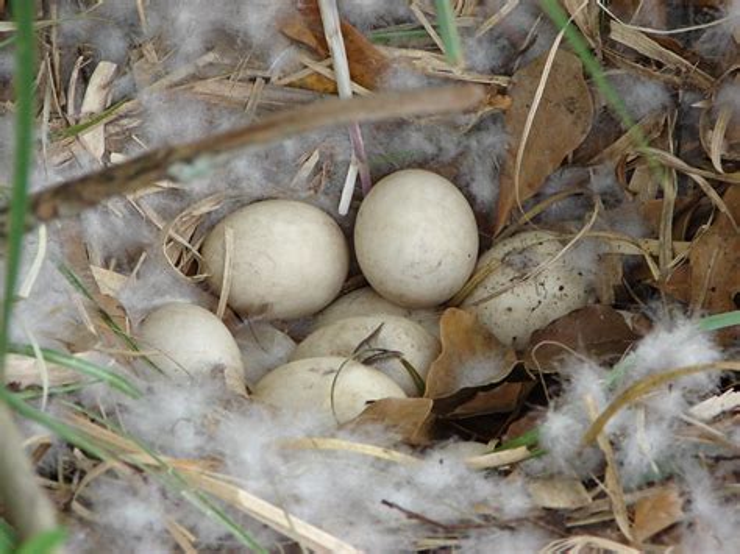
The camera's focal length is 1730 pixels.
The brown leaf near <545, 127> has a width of 33 mm.
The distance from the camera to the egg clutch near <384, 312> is 712 mm.
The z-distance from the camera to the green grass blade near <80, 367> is 548 mm.
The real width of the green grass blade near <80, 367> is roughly 4 mm.
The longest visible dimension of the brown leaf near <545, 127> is 79 mm.
